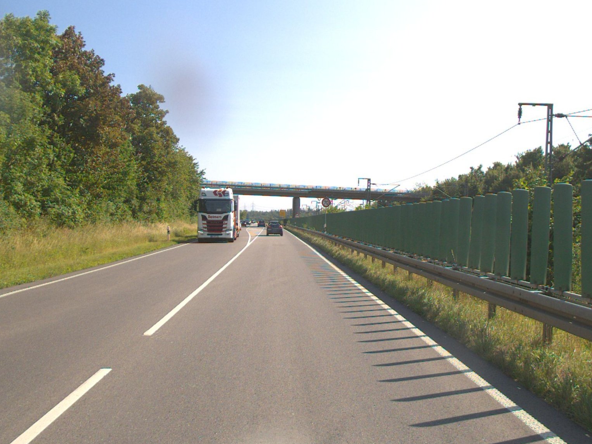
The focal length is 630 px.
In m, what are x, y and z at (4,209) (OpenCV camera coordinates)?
(-10.98, -0.44, 23.60)

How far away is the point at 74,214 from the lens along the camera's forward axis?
32.0 meters

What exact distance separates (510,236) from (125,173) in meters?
34.1

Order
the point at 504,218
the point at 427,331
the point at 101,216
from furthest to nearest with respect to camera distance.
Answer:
1. the point at 101,216
2. the point at 504,218
3. the point at 427,331

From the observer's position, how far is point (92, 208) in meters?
35.6

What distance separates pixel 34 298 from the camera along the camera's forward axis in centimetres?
1223

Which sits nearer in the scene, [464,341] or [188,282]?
[464,341]

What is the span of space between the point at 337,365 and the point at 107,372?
2.35 m

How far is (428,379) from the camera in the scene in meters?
6.31

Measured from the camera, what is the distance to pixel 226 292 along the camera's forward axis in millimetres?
13581

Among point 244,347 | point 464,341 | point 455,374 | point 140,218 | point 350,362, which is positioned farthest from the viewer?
point 140,218

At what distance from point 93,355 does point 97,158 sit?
30382 mm

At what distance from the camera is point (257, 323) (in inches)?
370

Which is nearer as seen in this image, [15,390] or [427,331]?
[15,390]

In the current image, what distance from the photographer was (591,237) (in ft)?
21.8

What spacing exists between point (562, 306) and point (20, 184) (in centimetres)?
2286

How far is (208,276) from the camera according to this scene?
676 inches

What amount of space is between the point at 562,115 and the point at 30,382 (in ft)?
92.4

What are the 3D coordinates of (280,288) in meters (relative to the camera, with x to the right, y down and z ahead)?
(-0.35, 1.44, 14.06)

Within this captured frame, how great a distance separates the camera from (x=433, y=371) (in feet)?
21.2

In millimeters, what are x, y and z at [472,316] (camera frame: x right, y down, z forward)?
(2560, 1310, 9067)

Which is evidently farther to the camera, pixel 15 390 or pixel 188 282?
pixel 188 282

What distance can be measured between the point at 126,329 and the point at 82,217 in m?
25.4
